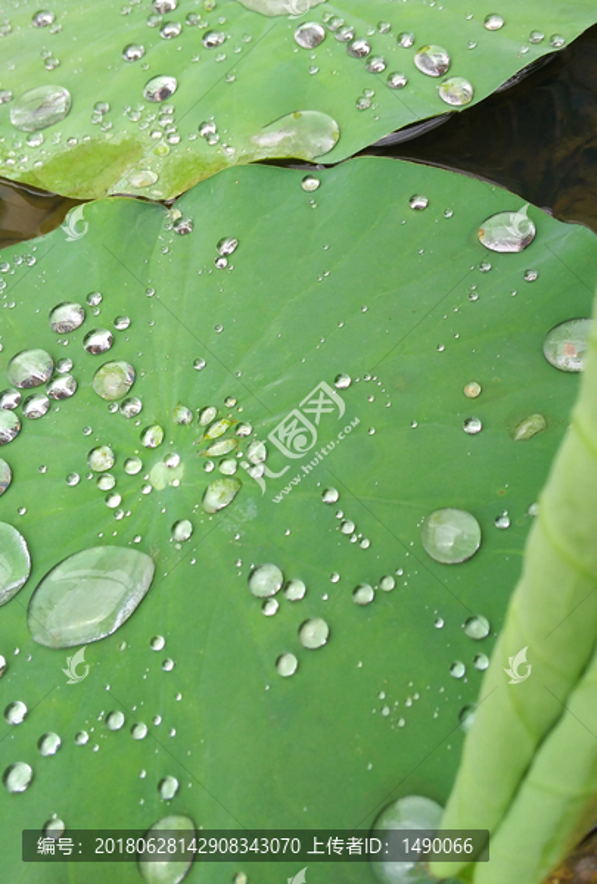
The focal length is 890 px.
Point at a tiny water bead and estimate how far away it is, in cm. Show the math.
Position in the image: (40, 108)
Opposite edges: (11, 121), (70, 95)
Span in the image = √((70 − 11)² + (121 − 95)²) = 64 px
True span ≈ 1.9 cm
Distance = focal length × true span ÷ span in the image = 890 × 1.9 ÷ 64 = 26.4 cm
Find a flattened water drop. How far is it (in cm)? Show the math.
Position in the image: (89, 595)
Opposite edges: (31, 632), (149, 557)
Span in the image = √((149 − 31)² + (632 − 557)²) = 140 px
True span ≈ 3.0 cm
Distance = focal length × true span ÷ span in the image = 890 × 3.0 ÷ 140 = 19.1 cm
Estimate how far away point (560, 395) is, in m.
0.19
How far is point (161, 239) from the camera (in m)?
0.23
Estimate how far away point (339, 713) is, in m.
0.18
